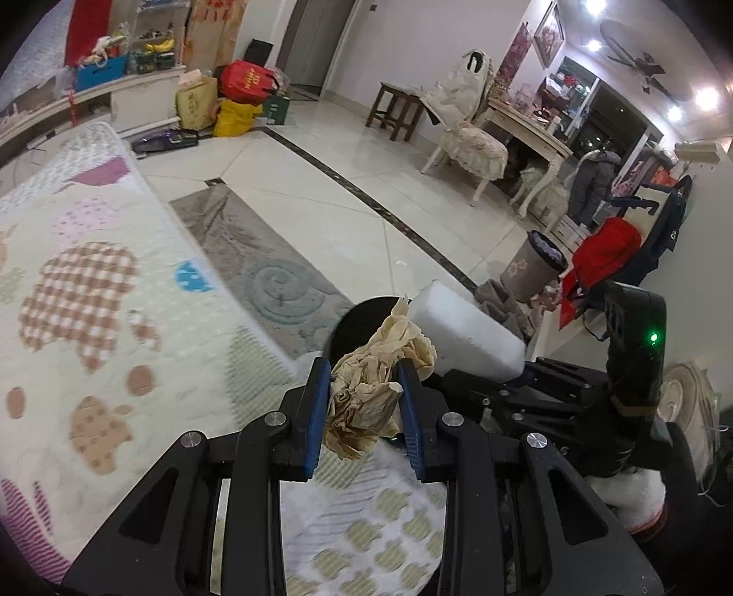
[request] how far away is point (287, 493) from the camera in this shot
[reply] 0.121 meters.
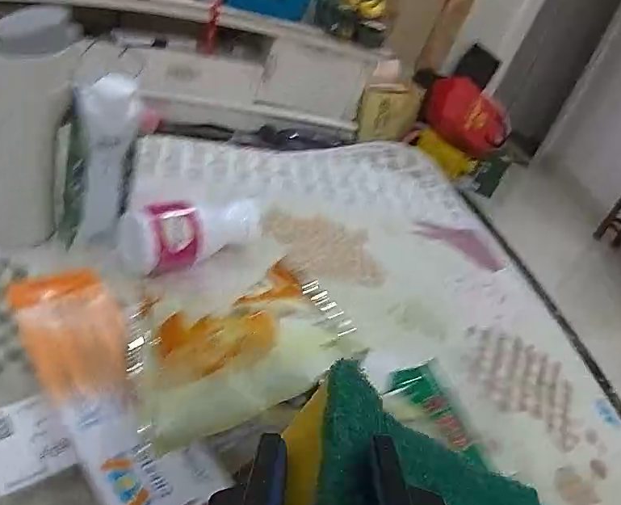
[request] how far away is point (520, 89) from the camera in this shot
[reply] 3.773 meters.
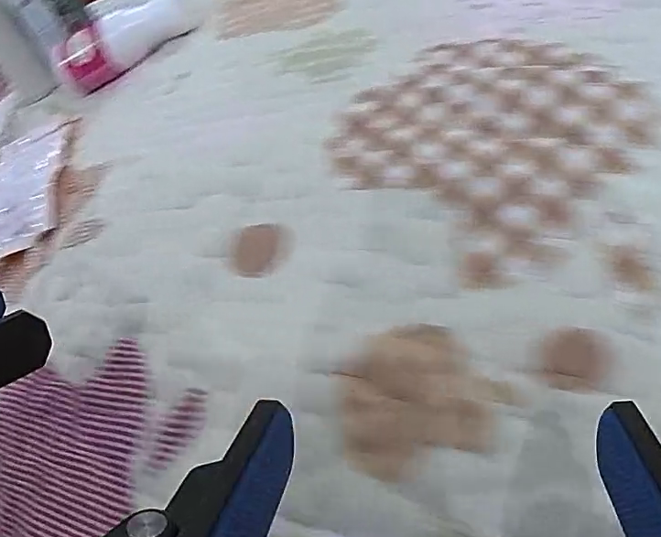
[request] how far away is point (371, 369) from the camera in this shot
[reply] 0.169 meters.
